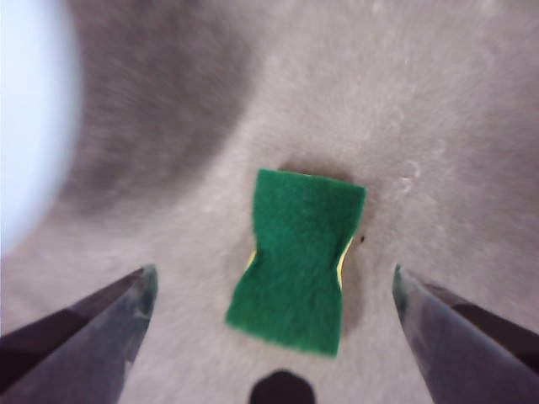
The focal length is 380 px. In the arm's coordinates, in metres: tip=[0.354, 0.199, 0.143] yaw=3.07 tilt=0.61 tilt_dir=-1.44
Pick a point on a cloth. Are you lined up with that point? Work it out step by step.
Cloth: pixel (299, 262)
Going straight down, the gripper lands at: (295, 280)
Offset right in the image ≈ 0.002 m
Offset up in the image ≈ 0.010 m
Image right, in the arm's axes = (cos(yaw), sin(yaw)) = (cos(3.07), sin(3.07)) = (-0.997, 0.072)
Image up, in the arm's axes = (-sin(yaw), cos(yaw)) = (-0.072, -0.997)
Move = offset right · image right + offset up · image up = 0.002 · (-0.997, 0.072) + 0.010 · (-0.072, -0.997) = (-0.003, -0.010) m
New position = tip + move = (0.354, 0.199) + (-0.003, -0.010) = (0.351, 0.189) m
Distance to move = √((-0.003)² + (-0.010)²) = 0.010 m
Lined up (within 0.02 m)? 0.010 < 0.02, so yes
